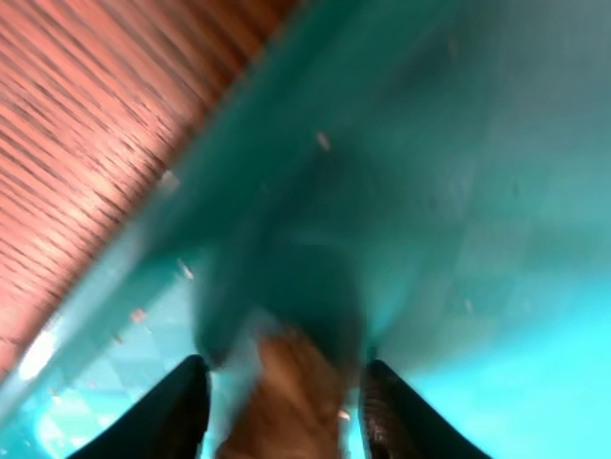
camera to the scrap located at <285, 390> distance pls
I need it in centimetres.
9.0 centimetres
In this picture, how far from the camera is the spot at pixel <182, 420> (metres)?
0.072 metres
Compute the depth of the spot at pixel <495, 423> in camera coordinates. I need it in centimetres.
11.8 centimetres
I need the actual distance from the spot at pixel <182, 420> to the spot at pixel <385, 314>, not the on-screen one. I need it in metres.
0.045 metres
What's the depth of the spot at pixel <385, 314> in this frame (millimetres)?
90 millimetres
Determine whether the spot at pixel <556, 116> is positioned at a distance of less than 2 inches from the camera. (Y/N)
N
